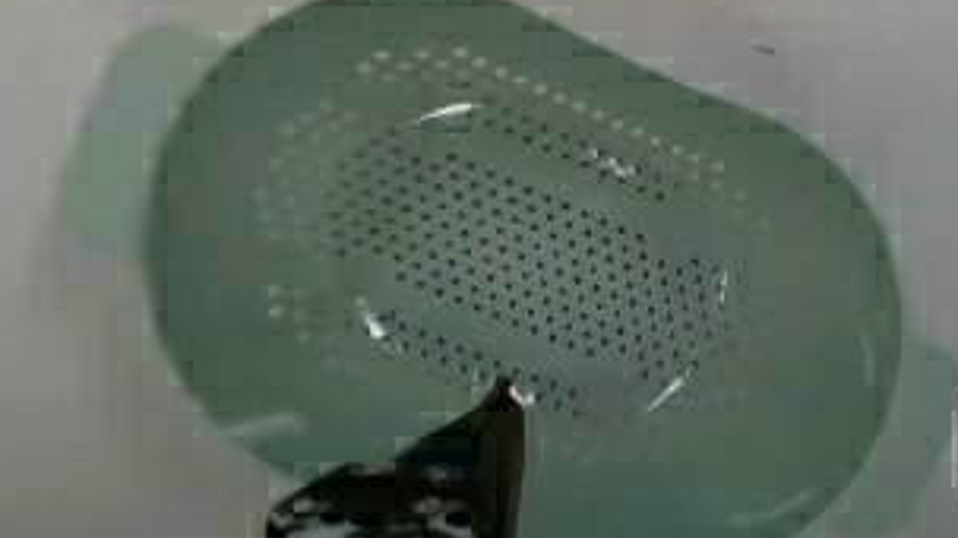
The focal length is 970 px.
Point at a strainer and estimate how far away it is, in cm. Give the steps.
Location: (529, 261)
Edges: (159, 152), (886, 411)
Size in pixels = sqrt((886 - 159)^2 + (411 - 152)^2) = 772 px
Real size ≈ 20.0 cm
Depth = focal length * real size / size in pixels = 970 * 20.0 / 772 = 25.1 cm
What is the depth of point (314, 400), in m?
0.25
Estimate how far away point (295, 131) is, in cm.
24.9
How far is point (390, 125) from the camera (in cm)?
25.0
